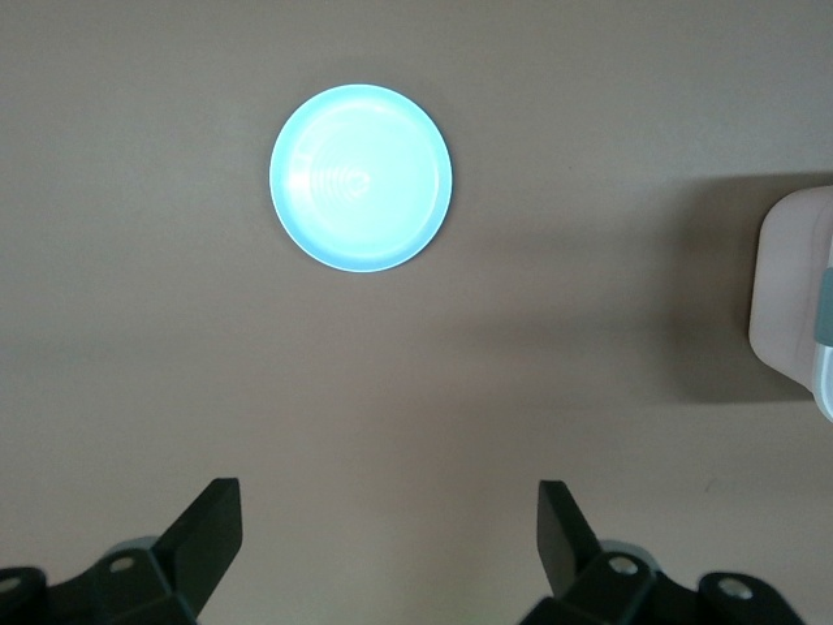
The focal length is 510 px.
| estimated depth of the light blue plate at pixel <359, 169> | 21 in |
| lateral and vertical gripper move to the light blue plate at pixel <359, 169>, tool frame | Left 2 in and up 7 in |
